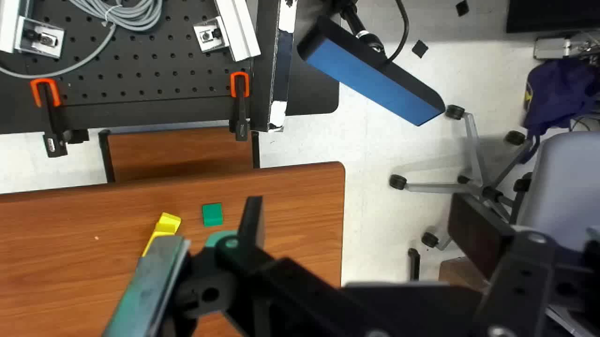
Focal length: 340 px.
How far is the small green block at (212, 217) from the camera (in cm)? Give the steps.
Real size ≈ 3.7 cm
Edges: (211, 204), (213, 226)
Size in pixels = √((213 - 211)² + (226 - 204)²) = 22 px
Distance from the camera = focal length × real size / size in pixels = 340 × 3.7 / 22 = 57.2 cm
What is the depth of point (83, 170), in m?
1.156
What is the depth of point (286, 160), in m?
1.313
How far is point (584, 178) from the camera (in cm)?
78.5
